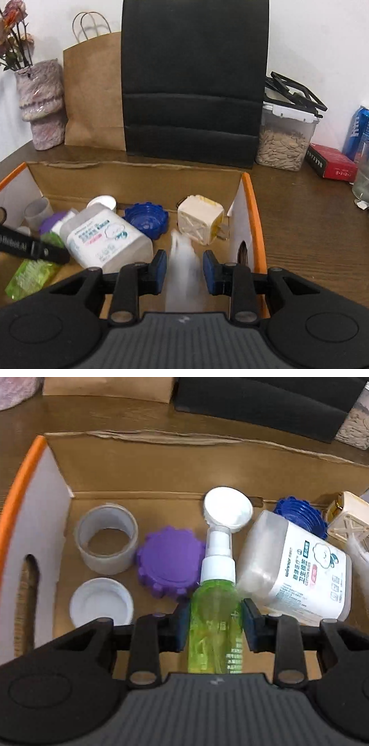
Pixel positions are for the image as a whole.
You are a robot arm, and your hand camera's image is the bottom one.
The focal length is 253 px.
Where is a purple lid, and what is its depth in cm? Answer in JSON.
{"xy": [171, 560], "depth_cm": 16.9}
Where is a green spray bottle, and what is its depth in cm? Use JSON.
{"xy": [215, 641], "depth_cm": 13.0}
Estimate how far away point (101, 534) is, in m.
0.18
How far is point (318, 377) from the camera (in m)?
0.27
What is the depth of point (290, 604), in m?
0.15
